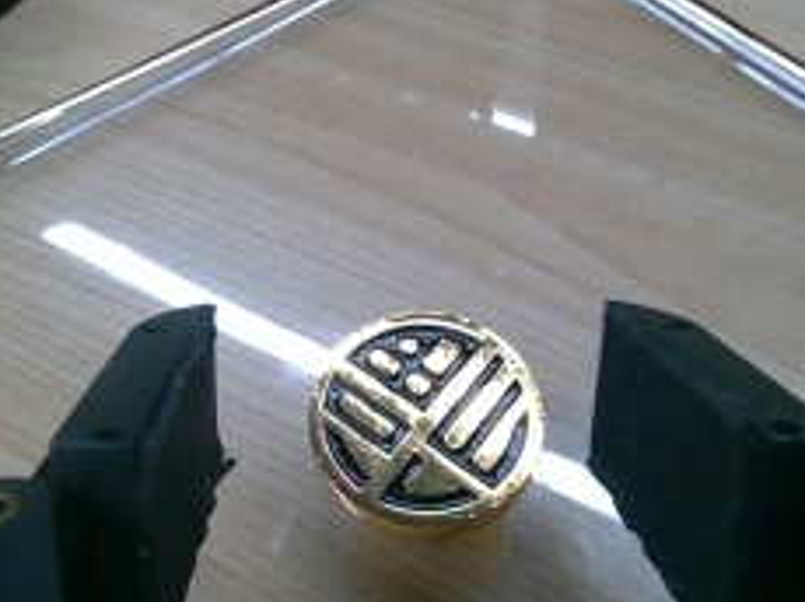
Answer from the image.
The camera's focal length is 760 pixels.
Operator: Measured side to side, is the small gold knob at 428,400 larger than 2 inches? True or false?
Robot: False.
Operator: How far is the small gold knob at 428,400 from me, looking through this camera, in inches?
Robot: The depth is 4.3 inches.
